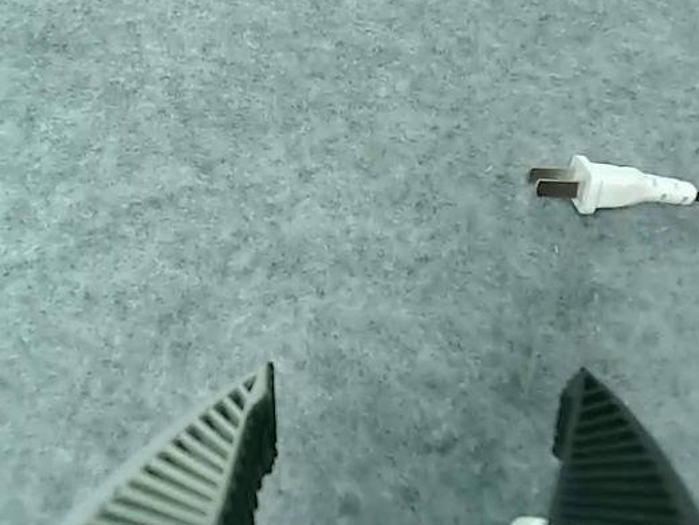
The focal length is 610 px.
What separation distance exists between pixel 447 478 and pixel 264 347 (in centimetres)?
5.8

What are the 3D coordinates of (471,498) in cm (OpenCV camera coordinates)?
(3.1, 6.0, 15.6)

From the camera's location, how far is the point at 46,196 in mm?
177

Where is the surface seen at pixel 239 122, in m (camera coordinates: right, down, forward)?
(-0.034, -0.044, 0.190)

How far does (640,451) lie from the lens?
0.321 feet

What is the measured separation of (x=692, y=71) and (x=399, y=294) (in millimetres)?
127

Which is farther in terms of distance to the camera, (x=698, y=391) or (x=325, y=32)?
(x=325, y=32)

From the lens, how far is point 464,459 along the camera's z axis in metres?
0.159

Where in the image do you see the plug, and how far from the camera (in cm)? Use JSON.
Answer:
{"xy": [612, 188], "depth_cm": 18.1}

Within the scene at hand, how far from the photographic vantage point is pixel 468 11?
8.33 inches

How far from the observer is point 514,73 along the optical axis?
20.3cm

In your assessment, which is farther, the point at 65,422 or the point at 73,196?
the point at 73,196

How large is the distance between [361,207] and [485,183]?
3.9cm

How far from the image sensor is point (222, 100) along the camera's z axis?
0.193 meters

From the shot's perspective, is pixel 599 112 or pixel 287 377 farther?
pixel 599 112

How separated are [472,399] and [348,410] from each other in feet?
0.111

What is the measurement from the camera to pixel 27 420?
0.499ft

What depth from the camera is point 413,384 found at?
0.165 m
